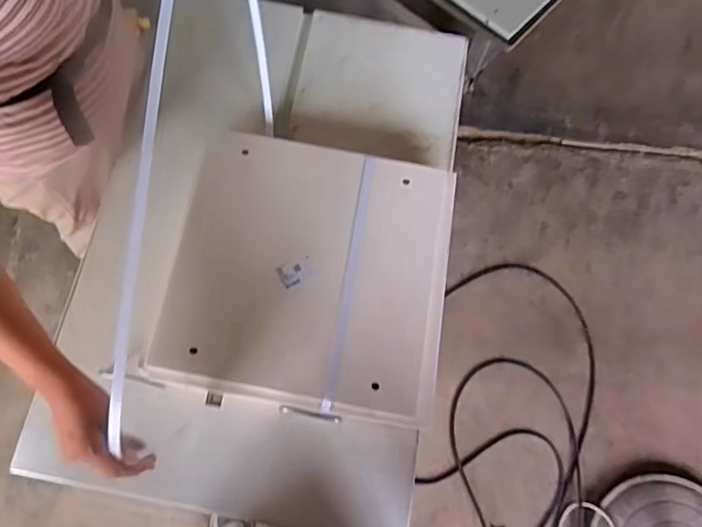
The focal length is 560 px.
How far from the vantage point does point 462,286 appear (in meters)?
1.730

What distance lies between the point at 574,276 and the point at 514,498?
67.6 centimetres

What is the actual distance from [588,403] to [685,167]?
3.129ft

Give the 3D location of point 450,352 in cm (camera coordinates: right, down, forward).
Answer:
(28.6, 25.8, 165.9)

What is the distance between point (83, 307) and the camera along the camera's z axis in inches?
33.71

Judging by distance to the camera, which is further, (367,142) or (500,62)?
(500,62)

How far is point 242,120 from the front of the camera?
96.6 centimetres

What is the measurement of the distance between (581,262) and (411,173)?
109.7cm

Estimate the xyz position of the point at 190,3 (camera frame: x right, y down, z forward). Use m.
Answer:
(-0.305, -0.491, 1.063)

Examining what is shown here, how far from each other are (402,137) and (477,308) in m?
0.827

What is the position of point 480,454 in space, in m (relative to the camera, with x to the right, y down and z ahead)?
(0.355, 0.526, 1.565)

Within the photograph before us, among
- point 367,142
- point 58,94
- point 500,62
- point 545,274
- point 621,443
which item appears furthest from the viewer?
point 500,62

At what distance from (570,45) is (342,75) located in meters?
1.453

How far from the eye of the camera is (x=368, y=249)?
846 mm

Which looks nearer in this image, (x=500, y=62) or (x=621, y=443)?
(x=621, y=443)

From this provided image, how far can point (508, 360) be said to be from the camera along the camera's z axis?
1655mm

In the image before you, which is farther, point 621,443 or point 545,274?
point 545,274

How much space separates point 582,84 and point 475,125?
1.311ft

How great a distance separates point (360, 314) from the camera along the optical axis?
32.04 inches

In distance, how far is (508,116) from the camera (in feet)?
7.069

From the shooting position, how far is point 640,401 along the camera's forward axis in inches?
64.81

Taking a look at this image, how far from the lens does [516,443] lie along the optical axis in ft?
5.162

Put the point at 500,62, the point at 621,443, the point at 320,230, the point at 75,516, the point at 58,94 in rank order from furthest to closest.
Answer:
the point at 500,62, the point at 621,443, the point at 75,516, the point at 320,230, the point at 58,94
